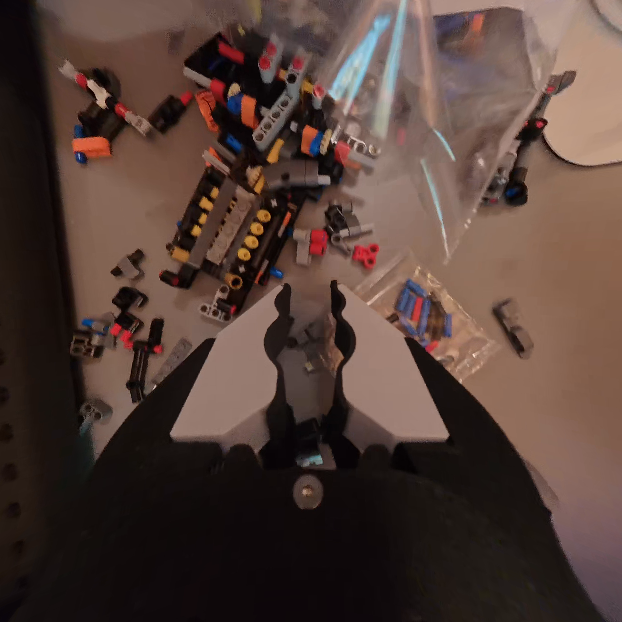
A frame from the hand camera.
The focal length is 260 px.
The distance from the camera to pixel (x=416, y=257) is 0.17 m.
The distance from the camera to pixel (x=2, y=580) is 0.15 m.
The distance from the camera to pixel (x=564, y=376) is 0.17 m.
